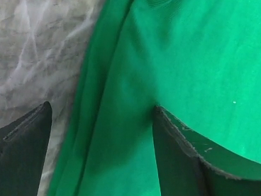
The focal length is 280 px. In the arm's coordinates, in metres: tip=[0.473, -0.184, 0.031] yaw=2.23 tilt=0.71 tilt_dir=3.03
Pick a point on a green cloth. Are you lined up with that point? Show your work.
Green cloth: at (198, 55)
Going straight down, the gripper lands at: (100, 110)
Gap right in the picture ~ 0.054 m
Gap up in the picture ~ 0.026 m
Picture right, in the arm's axes = (cos(yaw), sin(yaw)) = (cos(2.23), sin(2.23)) = (-0.612, 0.790)
Picture up, in the arm's axes = (-sin(yaw), cos(yaw)) = (-0.790, -0.612)
Move = gap right * picture right + gap up * picture up = 0.054 * (-0.612, 0.790) + 0.026 * (-0.790, -0.612) = (-0.054, 0.027) m
Target = tip + move = (0.473, -0.184) + (-0.054, 0.027) = (0.419, -0.157) m
Length of the move = sqrt((-0.054)**2 + 0.027**2) = 0.060 m
Lined up (within 0.02 m)? 0.060 >= 0.02, so no
